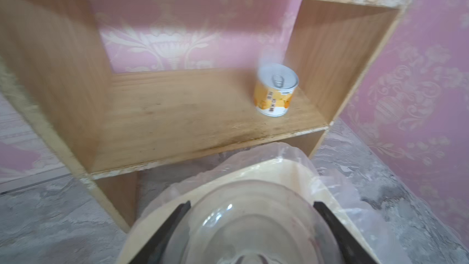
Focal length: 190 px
Of the plastic bag at (367, 220) and the yellow-and-white tin at (277, 84), the one sitting further away is the yellow-and-white tin.
The true width of the yellow-and-white tin at (277, 84) is 0.06 m.
The longest measurement of the yellow-and-white tin at (277, 84) is around 0.09 m.
